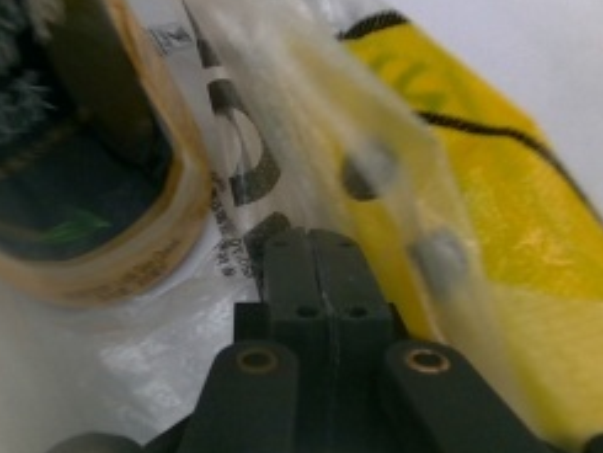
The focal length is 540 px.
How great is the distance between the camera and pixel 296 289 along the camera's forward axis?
91mm

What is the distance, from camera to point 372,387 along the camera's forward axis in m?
0.08

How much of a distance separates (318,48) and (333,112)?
21 mm

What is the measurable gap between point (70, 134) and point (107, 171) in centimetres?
1.3

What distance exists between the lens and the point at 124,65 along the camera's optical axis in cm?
8.2

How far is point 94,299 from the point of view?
112 mm

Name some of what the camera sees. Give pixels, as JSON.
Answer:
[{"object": "packet", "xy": [515, 215]}]

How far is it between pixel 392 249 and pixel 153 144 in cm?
6.0

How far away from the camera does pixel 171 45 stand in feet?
0.47

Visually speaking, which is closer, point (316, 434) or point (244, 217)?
point (316, 434)

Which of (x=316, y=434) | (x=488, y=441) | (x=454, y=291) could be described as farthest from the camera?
(x=454, y=291)

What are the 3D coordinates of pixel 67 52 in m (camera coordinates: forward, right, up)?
(0.074, -0.033, 0.025)

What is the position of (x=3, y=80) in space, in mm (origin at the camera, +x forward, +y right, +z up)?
(69, -40, 20)

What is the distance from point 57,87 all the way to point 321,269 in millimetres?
52

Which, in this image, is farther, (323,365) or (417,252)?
(417,252)

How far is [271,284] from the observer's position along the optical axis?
0.302 feet

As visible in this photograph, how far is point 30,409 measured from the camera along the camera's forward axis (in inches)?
5.22

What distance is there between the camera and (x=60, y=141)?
0.08 m
